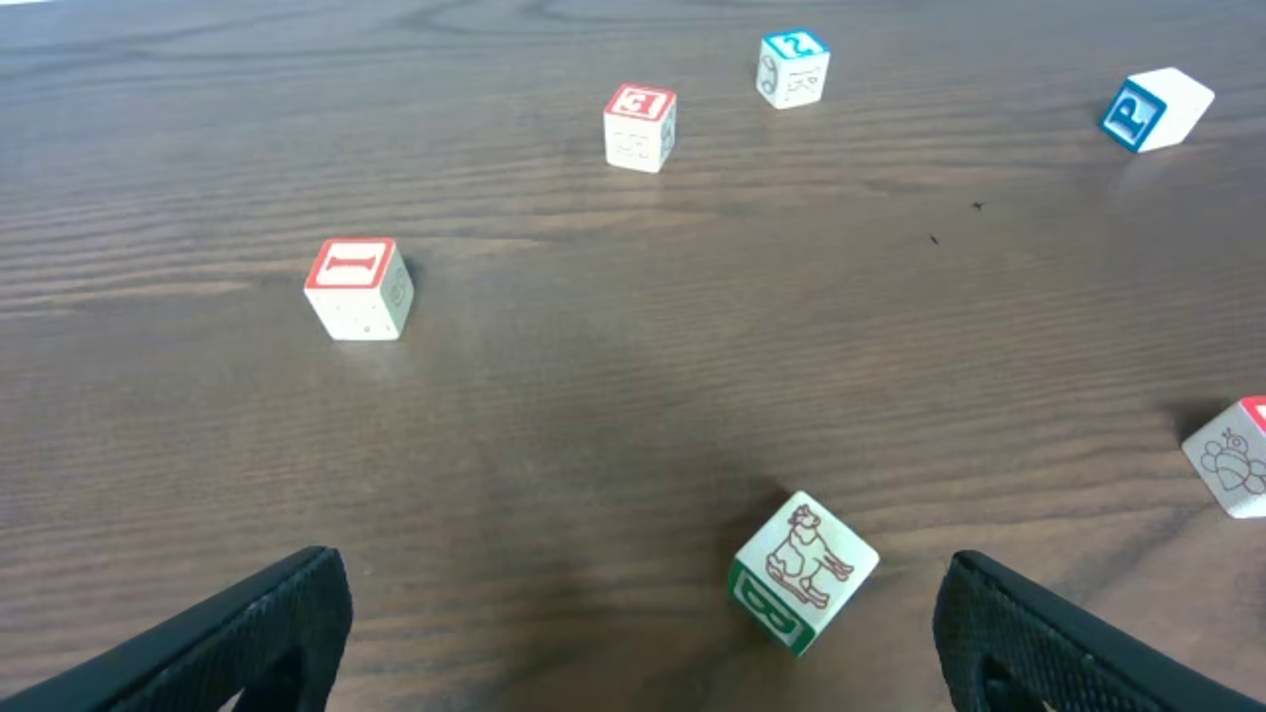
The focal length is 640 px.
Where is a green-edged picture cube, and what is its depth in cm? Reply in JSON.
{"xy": [804, 574], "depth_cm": 17.8}
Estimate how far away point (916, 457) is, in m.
0.233
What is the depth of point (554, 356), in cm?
26.4
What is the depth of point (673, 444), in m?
0.239
